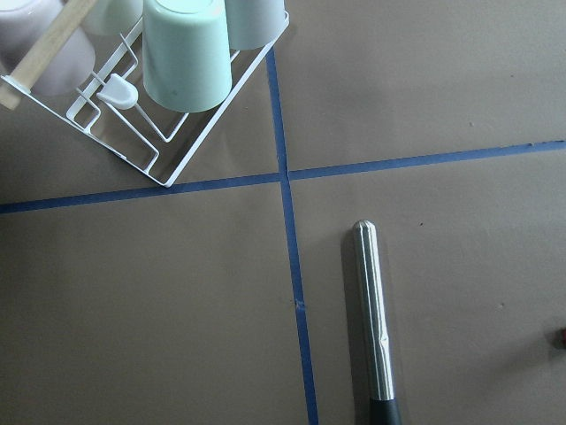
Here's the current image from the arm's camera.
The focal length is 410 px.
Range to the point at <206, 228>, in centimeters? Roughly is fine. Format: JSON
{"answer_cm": 43}
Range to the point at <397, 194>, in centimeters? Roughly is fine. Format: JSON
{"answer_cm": 43}
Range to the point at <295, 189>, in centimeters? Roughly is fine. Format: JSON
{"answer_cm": 43}
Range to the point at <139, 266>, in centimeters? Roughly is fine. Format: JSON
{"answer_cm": 42}
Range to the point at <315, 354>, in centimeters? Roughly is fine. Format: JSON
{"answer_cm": 41}
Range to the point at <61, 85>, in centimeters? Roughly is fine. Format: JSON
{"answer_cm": 35}
